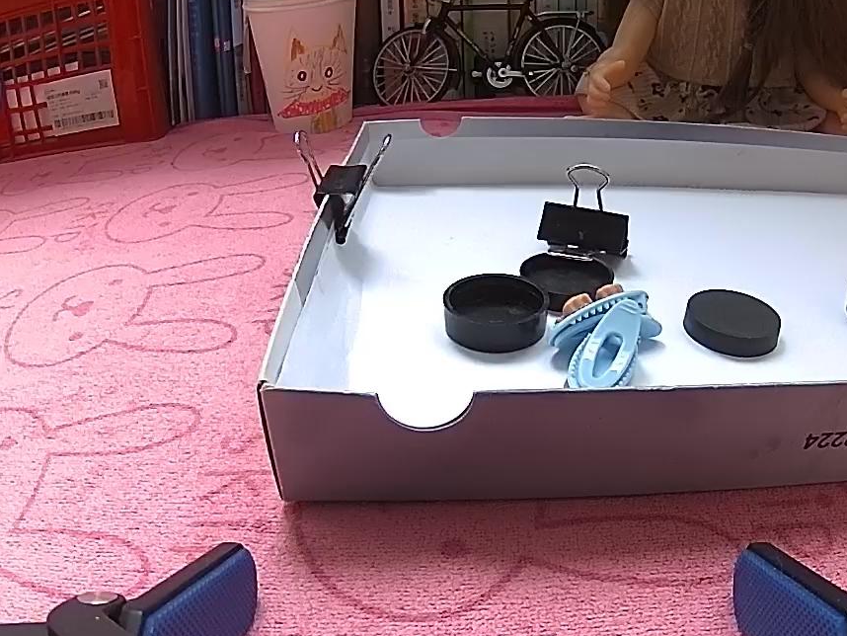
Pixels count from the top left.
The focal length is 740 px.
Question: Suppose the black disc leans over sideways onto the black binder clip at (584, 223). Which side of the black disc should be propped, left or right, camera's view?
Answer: Left

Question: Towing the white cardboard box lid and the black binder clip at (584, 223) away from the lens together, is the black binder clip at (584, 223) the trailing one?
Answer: No

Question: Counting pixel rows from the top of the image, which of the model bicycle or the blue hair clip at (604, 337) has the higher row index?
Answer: The blue hair clip

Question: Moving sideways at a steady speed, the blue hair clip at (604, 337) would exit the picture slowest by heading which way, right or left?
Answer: Left

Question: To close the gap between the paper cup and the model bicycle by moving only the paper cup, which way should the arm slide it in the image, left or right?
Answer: Right

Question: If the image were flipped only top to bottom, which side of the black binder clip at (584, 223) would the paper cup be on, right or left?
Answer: Left

